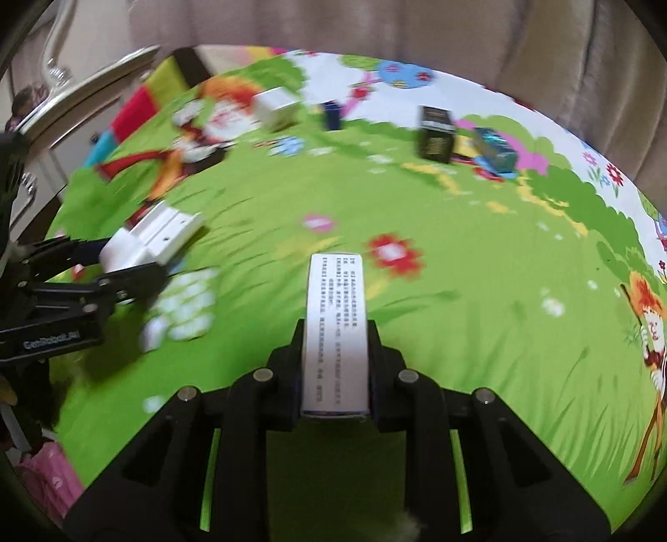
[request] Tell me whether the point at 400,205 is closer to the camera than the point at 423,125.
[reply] Yes
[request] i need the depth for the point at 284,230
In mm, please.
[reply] Close to 175 mm.
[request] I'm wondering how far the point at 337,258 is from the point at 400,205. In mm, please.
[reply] My estimate is 100 mm.
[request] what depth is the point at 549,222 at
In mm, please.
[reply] Approximately 187 mm.
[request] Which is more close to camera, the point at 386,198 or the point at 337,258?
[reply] The point at 337,258 is closest.
